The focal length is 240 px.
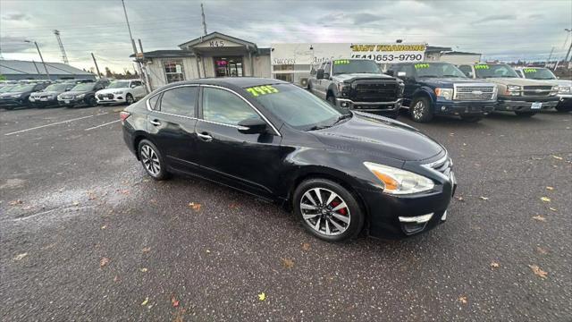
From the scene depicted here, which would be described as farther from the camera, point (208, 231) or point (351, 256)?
point (208, 231)

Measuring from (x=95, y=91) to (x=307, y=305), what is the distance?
63.3 ft

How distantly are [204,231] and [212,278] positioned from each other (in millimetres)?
748

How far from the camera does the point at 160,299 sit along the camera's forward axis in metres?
1.96

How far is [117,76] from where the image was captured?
60.4 metres

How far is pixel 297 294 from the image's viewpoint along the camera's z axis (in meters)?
1.98

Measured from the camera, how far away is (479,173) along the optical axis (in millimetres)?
4121

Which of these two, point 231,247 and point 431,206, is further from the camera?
point 231,247

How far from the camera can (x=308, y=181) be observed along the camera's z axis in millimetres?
2482

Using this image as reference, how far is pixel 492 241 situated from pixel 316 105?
8.20 ft

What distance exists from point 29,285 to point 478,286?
387 cm

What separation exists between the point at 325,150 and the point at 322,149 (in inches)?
1.5

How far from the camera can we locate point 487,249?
241 centimetres

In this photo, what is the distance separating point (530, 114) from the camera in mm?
8719

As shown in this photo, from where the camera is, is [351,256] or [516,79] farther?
[516,79]

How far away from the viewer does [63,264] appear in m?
2.36

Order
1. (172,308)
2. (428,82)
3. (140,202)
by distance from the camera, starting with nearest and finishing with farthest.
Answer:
(172,308) < (140,202) < (428,82)

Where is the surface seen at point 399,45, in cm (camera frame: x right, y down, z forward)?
(840, -853, 1781)

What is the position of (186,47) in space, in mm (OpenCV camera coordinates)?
(-7709, -8746, 18703)

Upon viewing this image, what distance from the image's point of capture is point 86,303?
1945mm

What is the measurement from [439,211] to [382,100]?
17.1 feet

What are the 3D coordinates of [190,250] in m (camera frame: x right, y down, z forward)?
(-0.98, 0.92, 2.49)

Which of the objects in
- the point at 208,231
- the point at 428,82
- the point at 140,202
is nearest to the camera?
the point at 208,231
